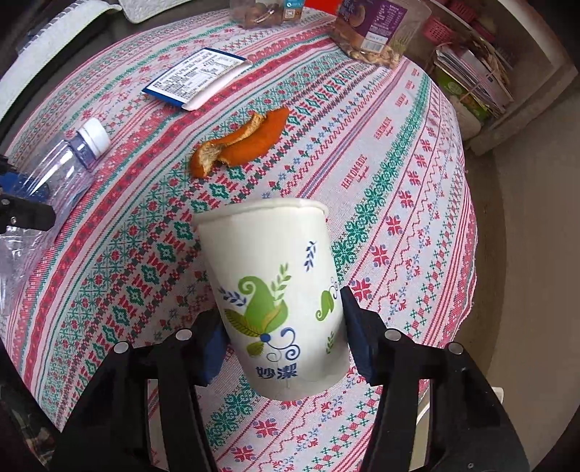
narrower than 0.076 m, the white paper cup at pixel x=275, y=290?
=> yes
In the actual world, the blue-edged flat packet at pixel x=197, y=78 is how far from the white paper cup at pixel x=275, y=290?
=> 0.195 m
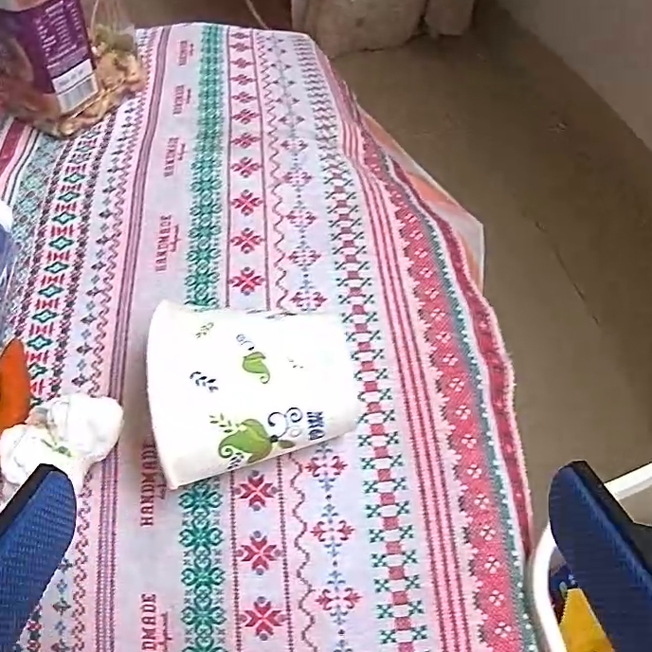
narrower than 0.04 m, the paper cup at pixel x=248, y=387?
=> no
